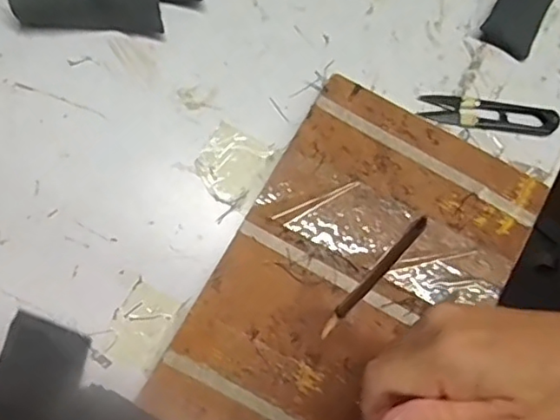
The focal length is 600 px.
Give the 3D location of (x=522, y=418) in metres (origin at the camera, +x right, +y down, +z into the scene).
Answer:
(0.100, 0.087, 0.245)

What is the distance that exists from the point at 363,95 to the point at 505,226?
0.456 feet

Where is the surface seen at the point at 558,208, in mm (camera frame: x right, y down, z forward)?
(530, 1, 1154)

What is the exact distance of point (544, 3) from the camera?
0.48 m

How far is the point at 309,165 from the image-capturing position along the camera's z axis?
431 mm

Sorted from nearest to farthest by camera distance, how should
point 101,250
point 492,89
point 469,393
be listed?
point 469,393, point 101,250, point 492,89

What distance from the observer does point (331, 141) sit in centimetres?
43.7

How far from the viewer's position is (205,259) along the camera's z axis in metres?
0.42

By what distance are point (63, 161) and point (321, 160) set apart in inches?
7.30

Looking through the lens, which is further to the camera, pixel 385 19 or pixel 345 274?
pixel 385 19

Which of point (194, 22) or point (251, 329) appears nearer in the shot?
point (251, 329)

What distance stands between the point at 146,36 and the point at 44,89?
8.5 cm

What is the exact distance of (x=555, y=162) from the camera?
453 mm

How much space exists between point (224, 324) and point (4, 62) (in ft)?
0.85

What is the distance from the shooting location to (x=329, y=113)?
0.44m

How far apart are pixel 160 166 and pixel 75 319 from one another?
123mm

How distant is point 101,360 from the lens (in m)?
0.40

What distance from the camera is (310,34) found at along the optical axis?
1.557 feet

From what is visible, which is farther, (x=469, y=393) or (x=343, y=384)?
(x=343, y=384)

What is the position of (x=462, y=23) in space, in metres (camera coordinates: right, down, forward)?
(0.141, -0.142, 0.478)

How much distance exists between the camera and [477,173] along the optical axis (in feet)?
1.43

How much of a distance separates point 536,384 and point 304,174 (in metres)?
0.23

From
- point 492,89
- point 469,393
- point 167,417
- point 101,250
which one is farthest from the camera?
point 492,89
